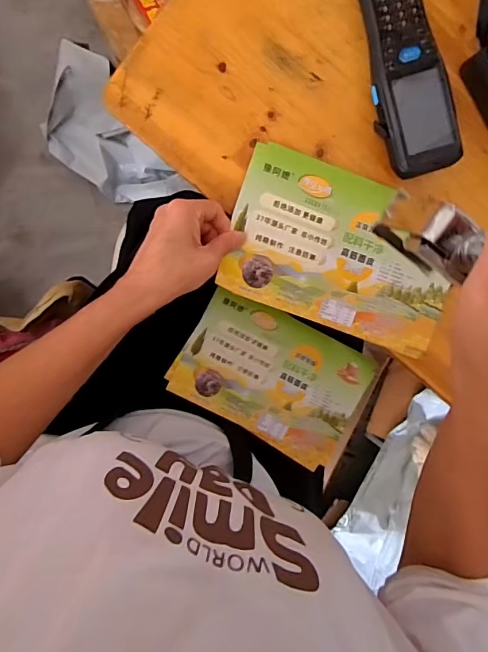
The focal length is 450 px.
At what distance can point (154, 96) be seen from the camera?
409 millimetres

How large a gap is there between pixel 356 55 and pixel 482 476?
14.91 inches

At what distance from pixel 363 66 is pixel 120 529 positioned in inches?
17.19

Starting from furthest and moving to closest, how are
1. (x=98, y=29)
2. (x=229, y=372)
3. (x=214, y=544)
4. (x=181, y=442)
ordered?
(x=98, y=29)
(x=229, y=372)
(x=181, y=442)
(x=214, y=544)

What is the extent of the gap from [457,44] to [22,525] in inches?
20.84

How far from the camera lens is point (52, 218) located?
2.883 feet

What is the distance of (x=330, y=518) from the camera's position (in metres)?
0.777

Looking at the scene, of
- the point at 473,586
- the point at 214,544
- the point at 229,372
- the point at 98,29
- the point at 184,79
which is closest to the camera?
the point at 214,544

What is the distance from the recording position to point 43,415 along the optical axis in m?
0.369

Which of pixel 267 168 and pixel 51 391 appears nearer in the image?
pixel 51 391

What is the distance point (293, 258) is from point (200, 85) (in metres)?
0.179

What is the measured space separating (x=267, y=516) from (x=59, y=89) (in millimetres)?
778

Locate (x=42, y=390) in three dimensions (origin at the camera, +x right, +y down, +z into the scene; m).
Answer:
(-0.160, 0.051, 0.352)

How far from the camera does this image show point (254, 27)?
0.406m

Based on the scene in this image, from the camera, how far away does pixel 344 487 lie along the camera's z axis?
936 millimetres

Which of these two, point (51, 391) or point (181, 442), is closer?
point (51, 391)

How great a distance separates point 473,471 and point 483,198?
0.278 m

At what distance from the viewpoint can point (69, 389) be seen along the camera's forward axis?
37.2cm

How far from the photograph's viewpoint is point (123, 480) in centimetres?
27.9

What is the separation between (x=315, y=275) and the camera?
0.439 m

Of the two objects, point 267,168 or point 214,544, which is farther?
point 267,168

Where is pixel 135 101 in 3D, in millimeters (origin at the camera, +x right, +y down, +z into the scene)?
(-99, -206, 409)

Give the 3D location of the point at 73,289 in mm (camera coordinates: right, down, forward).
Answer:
(-177, -38, 465)
